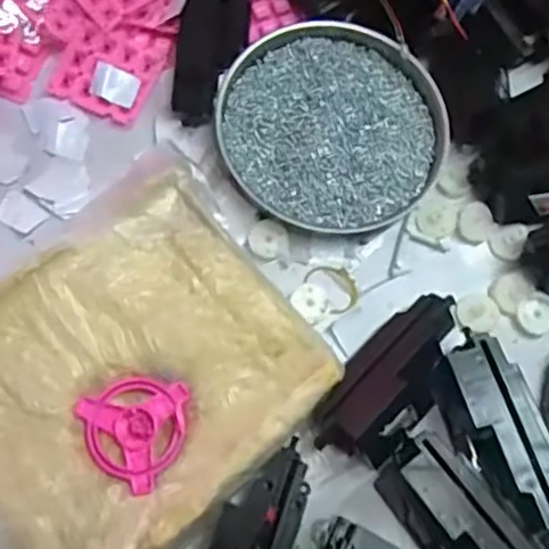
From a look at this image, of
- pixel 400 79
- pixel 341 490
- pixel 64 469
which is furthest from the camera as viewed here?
pixel 400 79

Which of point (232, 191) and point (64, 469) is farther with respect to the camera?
point (232, 191)

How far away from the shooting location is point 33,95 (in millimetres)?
419

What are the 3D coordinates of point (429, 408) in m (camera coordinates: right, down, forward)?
(0.083, 0.071, 0.389)

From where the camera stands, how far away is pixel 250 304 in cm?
37.7

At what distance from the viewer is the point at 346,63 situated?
43.5cm

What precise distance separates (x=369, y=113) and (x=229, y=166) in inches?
3.71

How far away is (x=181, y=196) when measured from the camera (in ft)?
1.26

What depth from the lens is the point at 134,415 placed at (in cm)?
36.0

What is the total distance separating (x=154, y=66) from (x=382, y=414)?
24.8 centimetres

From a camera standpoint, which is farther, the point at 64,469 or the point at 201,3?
the point at 201,3

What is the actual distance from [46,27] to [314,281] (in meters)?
0.23

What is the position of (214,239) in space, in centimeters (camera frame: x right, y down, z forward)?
(-3.4, -2.0, 38.6)

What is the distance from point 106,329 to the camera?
14.40 inches

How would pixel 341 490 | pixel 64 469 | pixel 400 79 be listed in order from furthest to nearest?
1. pixel 400 79
2. pixel 341 490
3. pixel 64 469

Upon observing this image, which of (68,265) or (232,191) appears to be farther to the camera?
(232,191)

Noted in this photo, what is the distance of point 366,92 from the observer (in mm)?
432

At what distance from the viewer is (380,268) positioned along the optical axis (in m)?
0.42

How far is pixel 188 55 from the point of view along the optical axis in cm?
42.5

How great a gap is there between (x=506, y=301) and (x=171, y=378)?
7.85 inches

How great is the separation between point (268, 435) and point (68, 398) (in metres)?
0.10

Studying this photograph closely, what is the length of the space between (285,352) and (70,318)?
4.50 inches

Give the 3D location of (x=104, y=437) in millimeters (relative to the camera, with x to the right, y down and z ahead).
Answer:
(-89, 84, 363)
